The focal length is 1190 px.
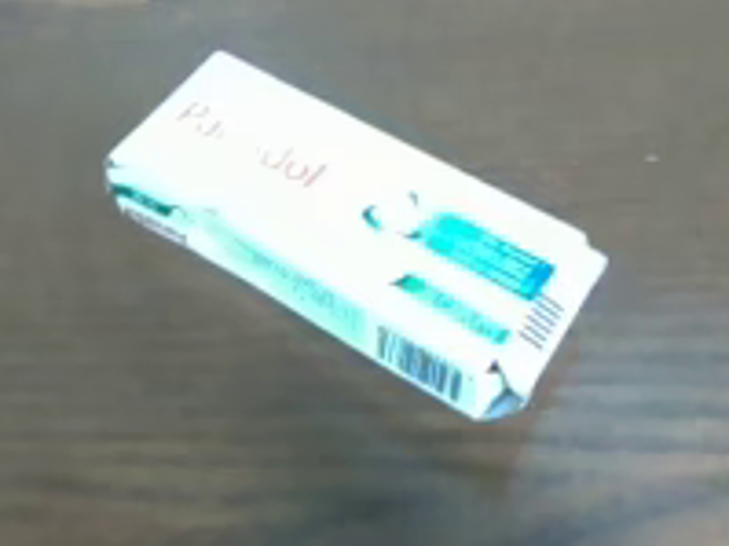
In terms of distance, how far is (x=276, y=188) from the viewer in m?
0.319

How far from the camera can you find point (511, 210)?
31.3 cm

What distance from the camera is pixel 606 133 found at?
1.190 ft

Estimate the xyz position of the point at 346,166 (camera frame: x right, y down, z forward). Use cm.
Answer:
(-0.6, -2.8, 32.2)

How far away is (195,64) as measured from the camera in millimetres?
377

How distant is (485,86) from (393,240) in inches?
3.33

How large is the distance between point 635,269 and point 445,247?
0.062m

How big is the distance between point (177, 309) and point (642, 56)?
0.541 feet

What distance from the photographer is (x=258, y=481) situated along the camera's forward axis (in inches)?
11.87

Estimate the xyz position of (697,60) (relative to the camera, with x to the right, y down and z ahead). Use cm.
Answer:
(10.1, -6.5, 37.8)

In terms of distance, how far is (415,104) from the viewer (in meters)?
0.369

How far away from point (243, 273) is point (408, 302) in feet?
0.170

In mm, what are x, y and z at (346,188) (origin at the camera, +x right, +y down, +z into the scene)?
(-6, -22, 318)

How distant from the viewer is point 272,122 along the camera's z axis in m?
0.331

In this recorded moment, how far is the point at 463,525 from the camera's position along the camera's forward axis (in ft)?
0.974

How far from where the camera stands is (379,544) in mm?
293
